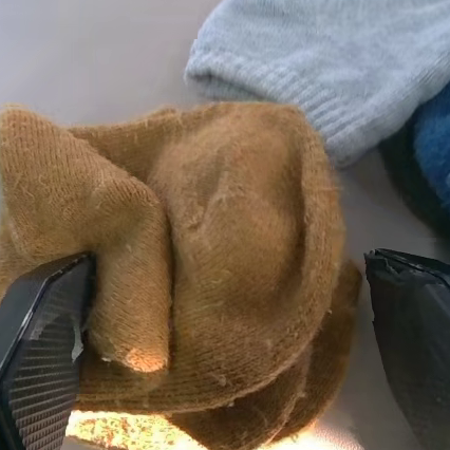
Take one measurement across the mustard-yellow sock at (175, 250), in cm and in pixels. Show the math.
Real size ≈ 7.6 cm
Endpoints: (175, 110), (175, 424)
Size in pixels = 424 - 110 = 314 px
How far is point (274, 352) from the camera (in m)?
0.07
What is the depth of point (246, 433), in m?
0.08
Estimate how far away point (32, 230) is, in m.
0.10
